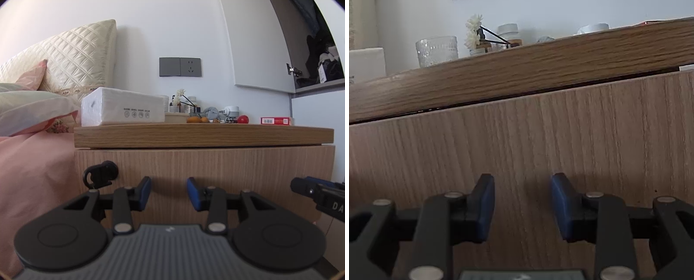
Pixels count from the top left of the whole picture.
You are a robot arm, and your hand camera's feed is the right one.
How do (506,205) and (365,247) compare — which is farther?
(506,205)

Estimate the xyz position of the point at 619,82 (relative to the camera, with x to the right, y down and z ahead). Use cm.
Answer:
(4.9, -2.8, 15.7)

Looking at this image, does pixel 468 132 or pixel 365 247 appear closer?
pixel 365 247

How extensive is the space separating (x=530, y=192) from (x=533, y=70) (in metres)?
0.064

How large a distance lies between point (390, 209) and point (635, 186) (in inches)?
4.59

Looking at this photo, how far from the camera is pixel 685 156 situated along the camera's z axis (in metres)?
0.142

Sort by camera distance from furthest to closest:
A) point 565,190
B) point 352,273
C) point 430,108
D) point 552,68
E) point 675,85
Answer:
point 430,108, point 552,68, point 675,85, point 565,190, point 352,273

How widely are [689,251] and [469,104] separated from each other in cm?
14.8

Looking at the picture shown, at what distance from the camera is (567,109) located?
164 mm

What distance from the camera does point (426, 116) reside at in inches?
7.24

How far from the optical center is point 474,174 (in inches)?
7.13

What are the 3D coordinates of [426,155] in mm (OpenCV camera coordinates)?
(-56, 10, 187)

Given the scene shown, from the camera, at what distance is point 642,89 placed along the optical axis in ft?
0.502

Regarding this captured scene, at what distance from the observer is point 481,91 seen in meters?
0.180

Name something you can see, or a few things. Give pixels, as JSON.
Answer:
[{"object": "glass", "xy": [437, 50]}]

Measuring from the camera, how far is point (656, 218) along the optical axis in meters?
0.089

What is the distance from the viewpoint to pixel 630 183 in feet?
0.517

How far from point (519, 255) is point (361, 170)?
119 mm
